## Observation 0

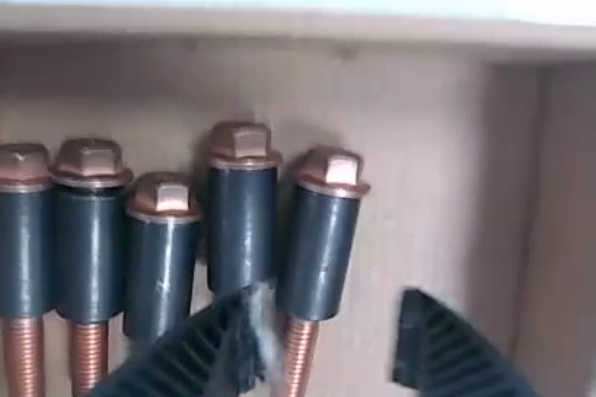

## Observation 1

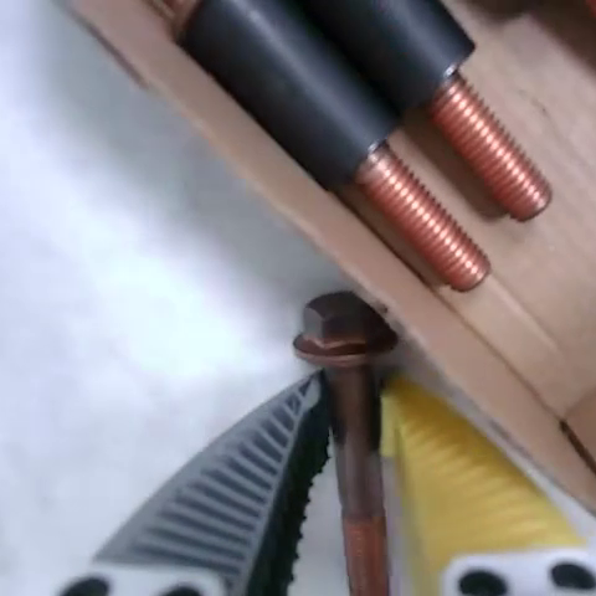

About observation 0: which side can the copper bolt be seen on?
left
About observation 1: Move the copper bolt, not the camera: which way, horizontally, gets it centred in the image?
left
